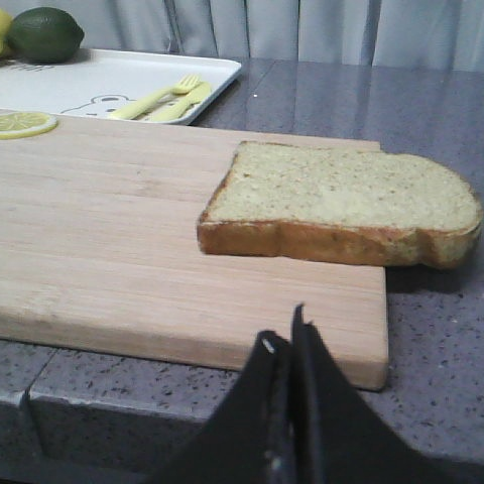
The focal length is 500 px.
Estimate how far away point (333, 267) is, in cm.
24.1
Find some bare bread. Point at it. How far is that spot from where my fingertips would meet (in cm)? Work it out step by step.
Where the fingertips would meet: at (291, 366), depth ~ 11.7 cm
Bare bread: at (341, 206), depth ~ 25.6 cm
Forward = object depth - fingertip depth = 25.6 - 11.7 = 13.9 cm
Right of the fingertips ~ 2.9 cm
Down from the fingertips ~ -4.4 cm
Total distance = sqrt(forward**2 + right**2 + down**2) = sqrt(13.9**2 + 2.9**2 + (-4.4)**2) = 14.9 cm
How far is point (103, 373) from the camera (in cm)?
19.9
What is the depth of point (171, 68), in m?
0.639
